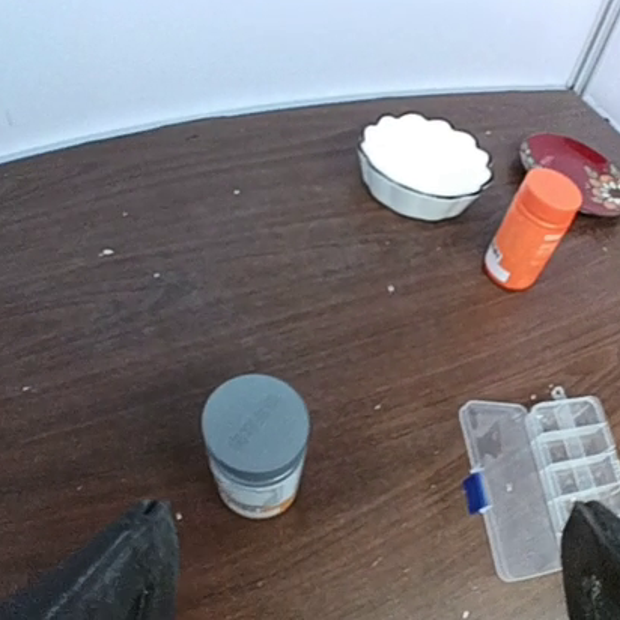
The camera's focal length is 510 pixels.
Facing the camera, which way do I nudge the lid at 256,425 so it gets nearer the labelled bottle at 544,206, my right or left?
Left

If someone denied that the labelled bottle at 544,206 is nearer the camera than the lid, would they be wrong or right?
Right

Which of the labelled bottle at 544,206 or the lid has the larger y coordinate if y increases upward in the image?
The labelled bottle

From the camera's angle, does the labelled bottle at 544,206 head right if it's pushed at the lid?
No

If you pan a magnifier downward starting at the photo's top edge, which of the labelled bottle at 544,206 or the lid does it pass over first?
The labelled bottle

